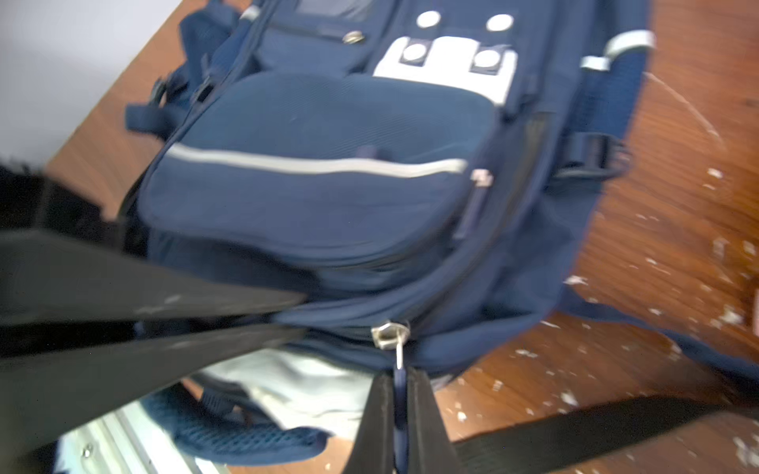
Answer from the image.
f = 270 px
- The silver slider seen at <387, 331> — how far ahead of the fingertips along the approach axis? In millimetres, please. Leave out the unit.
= 20
